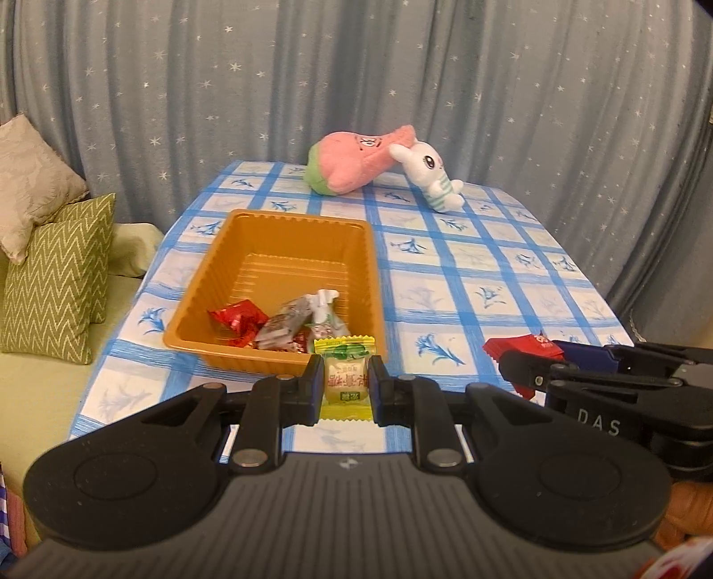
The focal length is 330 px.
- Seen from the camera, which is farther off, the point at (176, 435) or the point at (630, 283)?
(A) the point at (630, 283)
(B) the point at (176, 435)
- (A) the point at (630, 283)
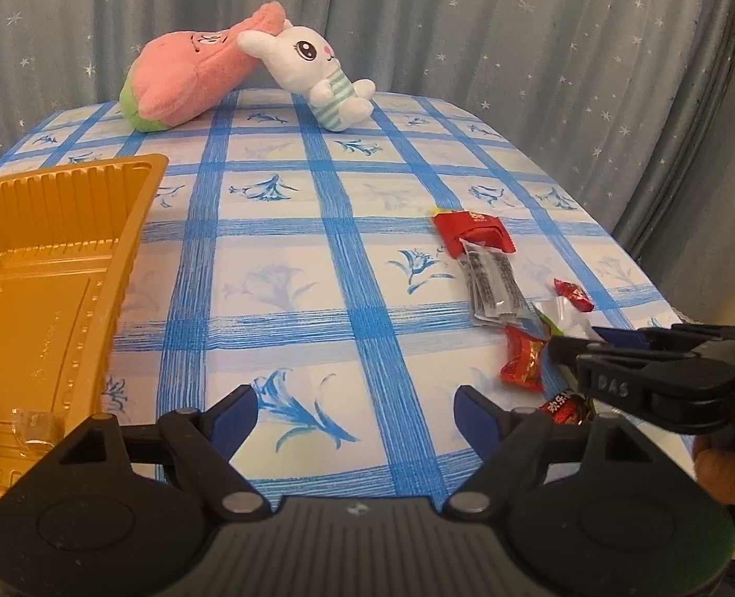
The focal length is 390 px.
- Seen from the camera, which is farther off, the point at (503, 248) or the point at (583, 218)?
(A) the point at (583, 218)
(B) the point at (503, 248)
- (A) the point at (583, 218)
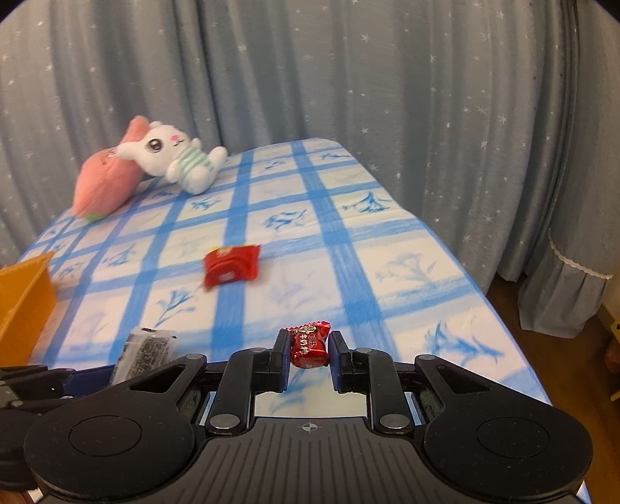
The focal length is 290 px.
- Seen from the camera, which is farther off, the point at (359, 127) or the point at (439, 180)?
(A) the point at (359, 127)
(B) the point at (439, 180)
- (B) the point at (439, 180)
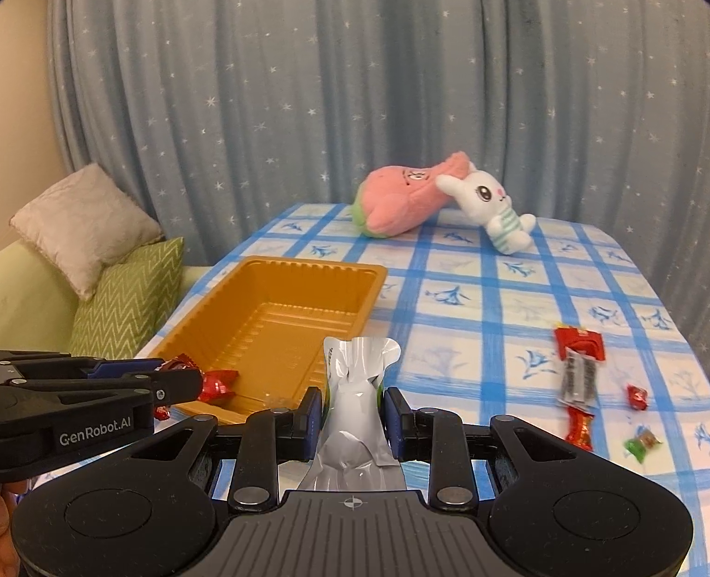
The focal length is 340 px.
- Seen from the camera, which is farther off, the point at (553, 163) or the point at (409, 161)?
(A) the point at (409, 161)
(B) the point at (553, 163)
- (A) the point at (409, 161)
